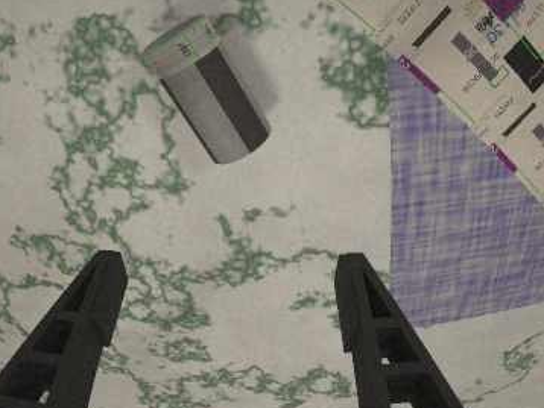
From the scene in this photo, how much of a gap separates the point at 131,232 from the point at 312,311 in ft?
0.363

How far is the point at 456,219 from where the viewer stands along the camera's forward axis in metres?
0.206

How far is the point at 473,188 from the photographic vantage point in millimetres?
195

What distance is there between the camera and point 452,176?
19.1cm

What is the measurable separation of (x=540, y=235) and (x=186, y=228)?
0.192m

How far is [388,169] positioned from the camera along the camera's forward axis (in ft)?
0.619

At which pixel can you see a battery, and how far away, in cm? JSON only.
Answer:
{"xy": [208, 90], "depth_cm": 14.0}

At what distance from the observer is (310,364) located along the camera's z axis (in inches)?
11.06

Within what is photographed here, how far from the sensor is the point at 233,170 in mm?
189

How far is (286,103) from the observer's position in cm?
17.1

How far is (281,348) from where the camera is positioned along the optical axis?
0.882ft

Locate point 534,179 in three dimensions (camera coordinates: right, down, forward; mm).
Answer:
(130, -11, 191)

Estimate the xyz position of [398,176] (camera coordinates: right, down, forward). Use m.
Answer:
(0.057, -0.012, 0.191)
